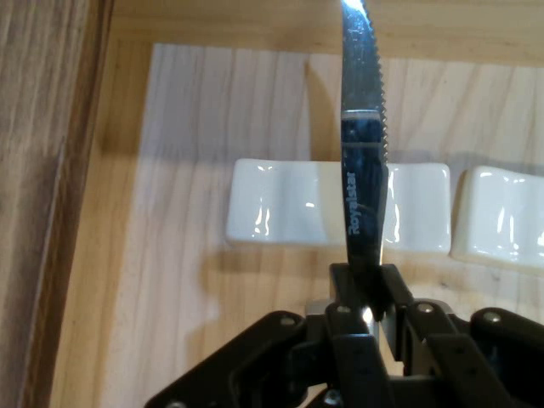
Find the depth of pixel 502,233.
about 23.4 cm
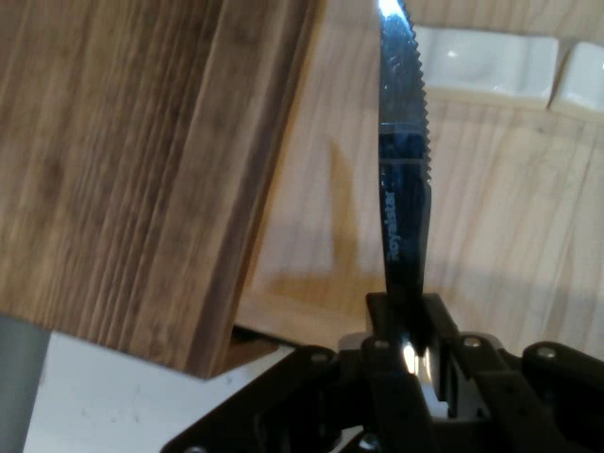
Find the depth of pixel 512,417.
about 9.9 cm
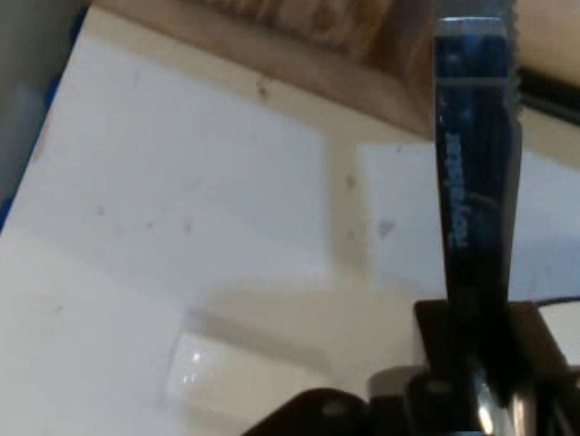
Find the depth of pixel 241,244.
about 45.6 cm
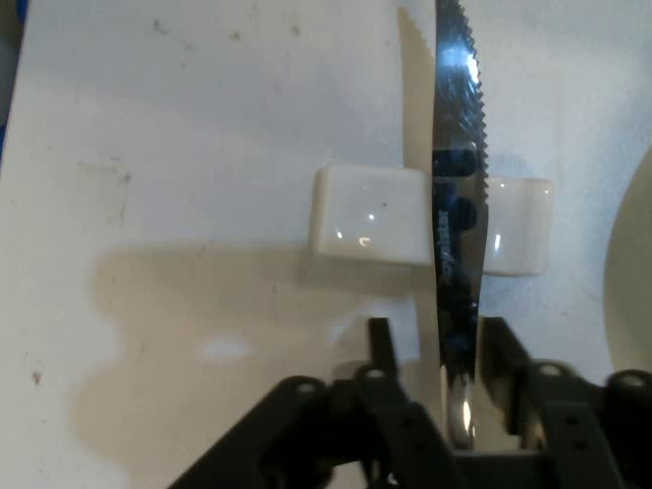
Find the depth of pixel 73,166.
about 21.9 cm
